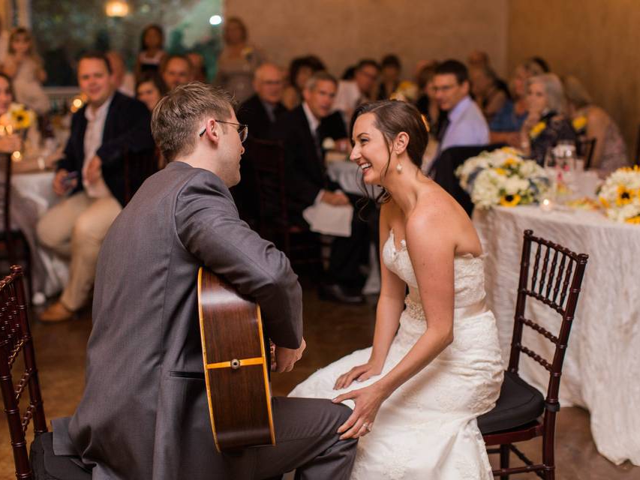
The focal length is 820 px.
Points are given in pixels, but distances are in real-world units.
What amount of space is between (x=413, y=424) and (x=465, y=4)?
9.05 metres

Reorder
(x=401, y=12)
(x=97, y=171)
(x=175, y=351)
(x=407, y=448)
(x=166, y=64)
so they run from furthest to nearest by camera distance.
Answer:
(x=401, y=12) → (x=166, y=64) → (x=97, y=171) → (x=407, y=448) → (x=175, y=351)

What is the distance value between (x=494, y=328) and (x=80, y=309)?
3.35 m

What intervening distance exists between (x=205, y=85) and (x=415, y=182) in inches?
26.4

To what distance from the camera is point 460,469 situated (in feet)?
6.56

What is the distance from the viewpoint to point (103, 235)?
4743 mm

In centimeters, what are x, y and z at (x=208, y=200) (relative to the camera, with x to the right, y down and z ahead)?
(-22, -8, 160)

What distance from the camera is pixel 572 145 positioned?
4050 millimetres

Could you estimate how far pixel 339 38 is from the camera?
33.3 ft

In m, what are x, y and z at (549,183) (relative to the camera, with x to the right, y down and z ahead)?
(1.05, -0.26, 3.76)

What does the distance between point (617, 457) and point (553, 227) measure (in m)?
0.94

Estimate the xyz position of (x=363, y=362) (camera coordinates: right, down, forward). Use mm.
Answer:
(124, 351, 2348)

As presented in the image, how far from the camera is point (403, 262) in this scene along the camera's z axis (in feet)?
7.36

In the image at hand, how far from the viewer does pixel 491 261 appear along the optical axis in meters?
3.79

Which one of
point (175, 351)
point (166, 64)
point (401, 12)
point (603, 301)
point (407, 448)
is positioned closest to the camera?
point (175, 351)

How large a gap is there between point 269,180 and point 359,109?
2.98 m

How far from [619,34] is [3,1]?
22.4 feet

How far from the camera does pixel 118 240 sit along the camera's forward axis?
5.54 feet

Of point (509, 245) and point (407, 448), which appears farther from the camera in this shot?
point (509, 245)

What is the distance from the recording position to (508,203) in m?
3.70

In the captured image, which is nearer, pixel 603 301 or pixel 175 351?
pixel 175 351

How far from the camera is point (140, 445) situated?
5.42ft

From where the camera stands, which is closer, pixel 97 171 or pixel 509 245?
pixel 509 245
